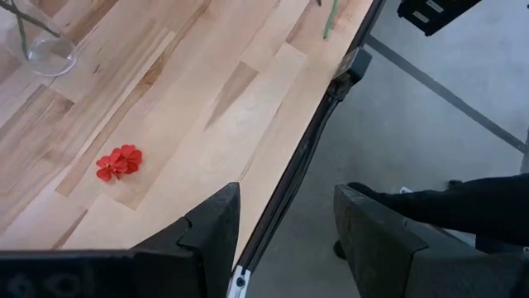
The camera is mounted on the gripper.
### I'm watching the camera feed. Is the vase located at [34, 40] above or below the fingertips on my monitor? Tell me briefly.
The vase located at [34, 40] appears above the fingertips in the camera image.

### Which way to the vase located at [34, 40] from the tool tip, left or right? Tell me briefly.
Hmm, left.

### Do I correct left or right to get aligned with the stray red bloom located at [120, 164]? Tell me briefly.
Left, that's it.

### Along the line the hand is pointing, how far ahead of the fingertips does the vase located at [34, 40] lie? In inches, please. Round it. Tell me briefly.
The vase located at [34, 40]: 10 inches.

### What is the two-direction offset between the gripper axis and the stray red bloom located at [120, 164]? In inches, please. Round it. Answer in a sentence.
To line the gripper up with the stray red bloom located at [120, 164] in its own frame, it should move 7 inches left and 3 inches down.

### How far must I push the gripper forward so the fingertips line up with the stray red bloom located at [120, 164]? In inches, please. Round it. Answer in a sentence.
The stray red bloom located at [120, 164] is 8 inches ahead.

